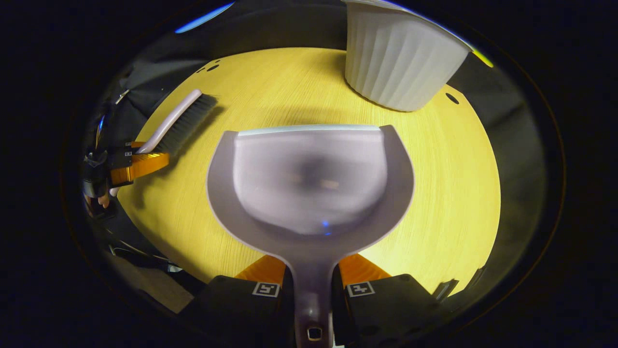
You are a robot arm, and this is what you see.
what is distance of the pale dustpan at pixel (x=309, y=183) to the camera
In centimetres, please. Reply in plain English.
17.2 centimeters, roughly.
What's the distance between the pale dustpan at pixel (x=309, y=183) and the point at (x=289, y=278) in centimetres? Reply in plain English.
I get 11.3 centimeters.
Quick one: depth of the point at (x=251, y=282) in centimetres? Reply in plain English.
The point at (x=251, y=282) sits about 6.8 centimeters away.
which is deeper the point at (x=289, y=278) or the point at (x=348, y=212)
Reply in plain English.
the point at (x=348, y=212)
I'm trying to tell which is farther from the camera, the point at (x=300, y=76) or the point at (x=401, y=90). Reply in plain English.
The point at (x=300, y=76) lies farther out.
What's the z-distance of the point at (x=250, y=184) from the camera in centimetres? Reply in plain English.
Roughly 17.2 centimeters from the viewpoint.
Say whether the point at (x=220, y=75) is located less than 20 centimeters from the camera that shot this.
No.
